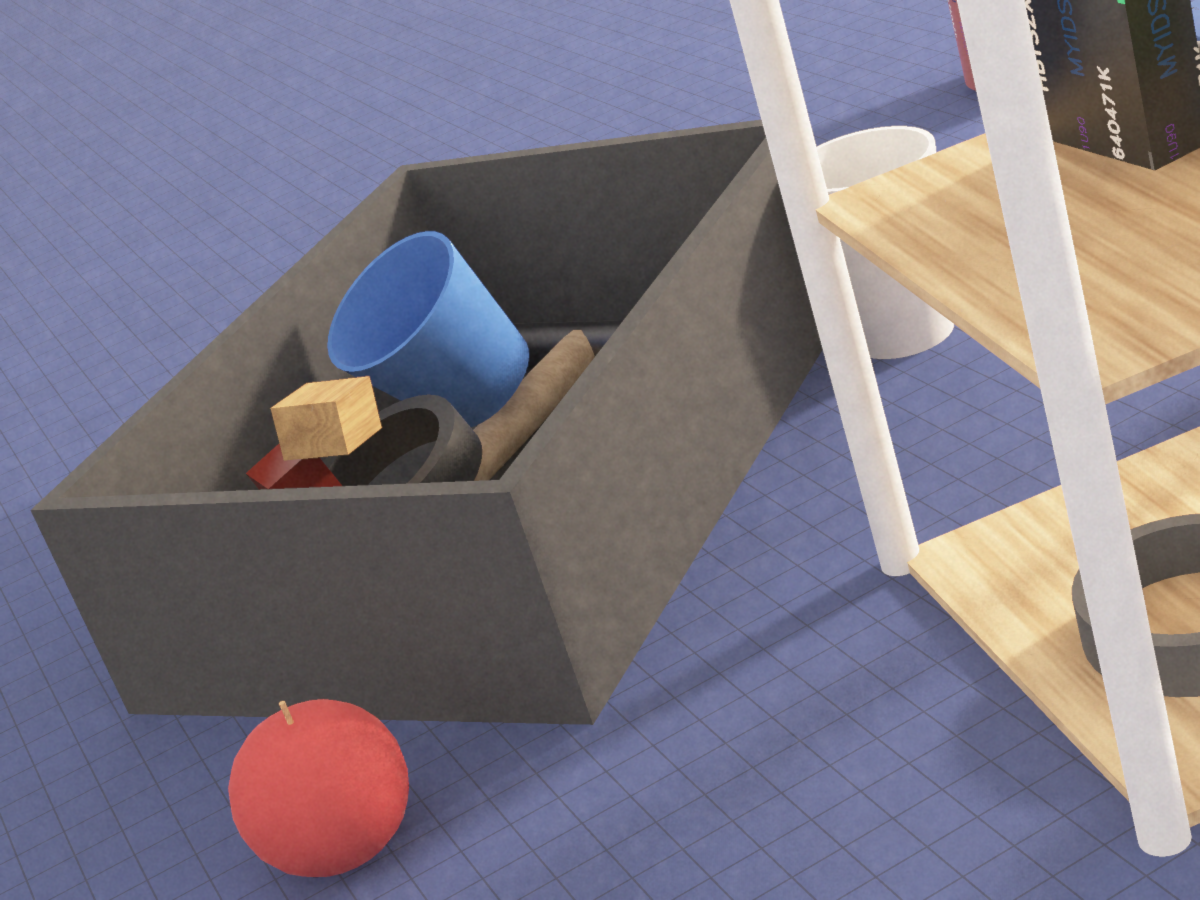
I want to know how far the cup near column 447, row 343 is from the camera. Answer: The distance between the lens and the cup near column 447, row 343 is 108.2cm.
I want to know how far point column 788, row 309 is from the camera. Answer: The distance between the lens and point column 788, row 309 is 111.0cm.
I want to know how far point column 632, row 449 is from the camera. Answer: The distance between the lens and point column 632, row 449 is 94.3cm.
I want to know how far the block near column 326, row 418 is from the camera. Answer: The distance between the lens and the block near column 326, row 418 is 99.3cm.
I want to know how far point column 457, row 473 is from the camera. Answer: The distance between the lens and point column 457, row 473 is 100.8cm.
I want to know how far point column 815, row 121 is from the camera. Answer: The distance between the lens and point column 815, row 121 is 146.7cm.
